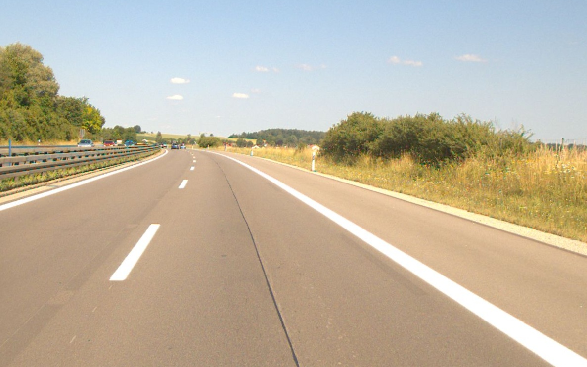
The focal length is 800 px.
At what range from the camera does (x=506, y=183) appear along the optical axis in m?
24.7

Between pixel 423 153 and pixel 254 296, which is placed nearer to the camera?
pixel 254 296

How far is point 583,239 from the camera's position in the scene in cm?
1452

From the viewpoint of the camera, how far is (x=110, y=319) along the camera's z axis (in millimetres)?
6800

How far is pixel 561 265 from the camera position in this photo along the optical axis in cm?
1074

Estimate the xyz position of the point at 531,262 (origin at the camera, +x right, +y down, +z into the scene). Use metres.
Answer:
(3.13, 0.99, 10.85)

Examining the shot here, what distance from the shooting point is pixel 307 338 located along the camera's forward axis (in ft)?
21.2

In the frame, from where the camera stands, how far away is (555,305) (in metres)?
7.97

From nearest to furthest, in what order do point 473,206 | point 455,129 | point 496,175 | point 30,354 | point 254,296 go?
point 30,354, point 254,296, point 473,206, point 496,175, point 455,129

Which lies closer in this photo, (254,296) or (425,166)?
(254,296)

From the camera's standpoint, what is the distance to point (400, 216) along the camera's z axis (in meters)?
17.3

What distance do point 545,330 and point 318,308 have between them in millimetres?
1984

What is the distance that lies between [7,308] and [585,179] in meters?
16.4

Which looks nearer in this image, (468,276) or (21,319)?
(21,319)

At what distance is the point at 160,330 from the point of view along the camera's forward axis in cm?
650

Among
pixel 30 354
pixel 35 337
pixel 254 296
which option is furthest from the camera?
pixel 254 296

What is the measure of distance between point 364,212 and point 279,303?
1057 centimetres

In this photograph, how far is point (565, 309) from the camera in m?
7.81

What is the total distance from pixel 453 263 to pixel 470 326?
3.91 metres

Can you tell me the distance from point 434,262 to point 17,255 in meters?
5.48

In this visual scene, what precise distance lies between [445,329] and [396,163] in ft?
105

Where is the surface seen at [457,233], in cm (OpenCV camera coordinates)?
(284, 82, 1421)

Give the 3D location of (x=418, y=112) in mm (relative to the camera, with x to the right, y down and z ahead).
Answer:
(6330, -3493, 41167)
